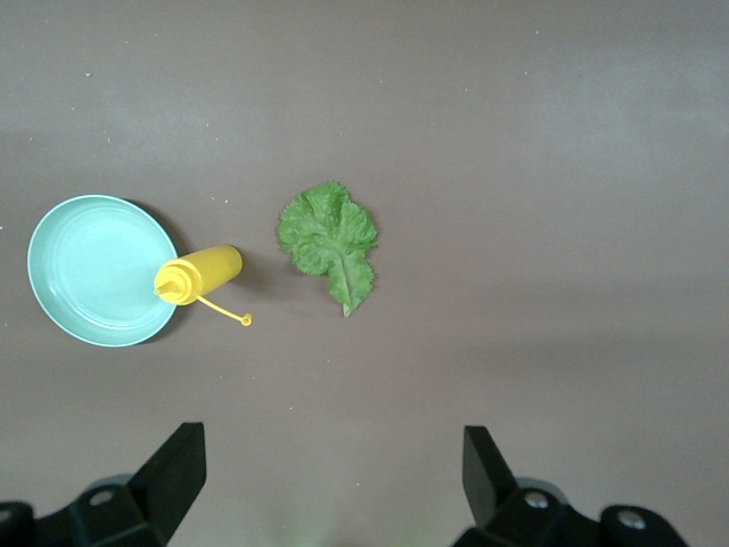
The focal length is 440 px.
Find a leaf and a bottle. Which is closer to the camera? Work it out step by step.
Leaf: pixel (330, 242), depth ≈ 55.7 cm
Bottle: pixel (196, 274), depth ≈ 44.1 cm
Compare the depths: 44.1 < 55.7
Closer: bottle
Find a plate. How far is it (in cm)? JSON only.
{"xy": [96, 269], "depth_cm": 57.9}
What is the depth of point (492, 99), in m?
0.530
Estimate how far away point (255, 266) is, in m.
0.578
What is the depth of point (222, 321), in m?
0.594
